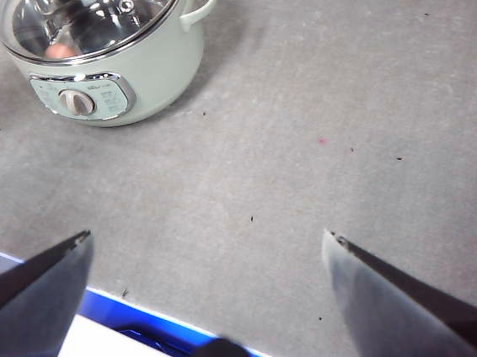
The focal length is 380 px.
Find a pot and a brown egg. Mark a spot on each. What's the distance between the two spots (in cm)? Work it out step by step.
Pot: at (114, 79), depth: about 42.1 cm
Brown egg: at (58, 50), depth: about 49.9 cm
Gap across the image: about 10.8 cm
Depth gap = 49.9 - 42.1 = 7.8 cm
Distance = sqrt(gap across the image^2 + depth gap^2) = sqrt(10.8^2 + 7.8^2) = 13.3 cm
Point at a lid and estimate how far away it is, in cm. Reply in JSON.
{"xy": [61, 13], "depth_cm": 50.8}
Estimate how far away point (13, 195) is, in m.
0.491
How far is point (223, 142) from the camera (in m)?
0.486
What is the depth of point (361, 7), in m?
0.559
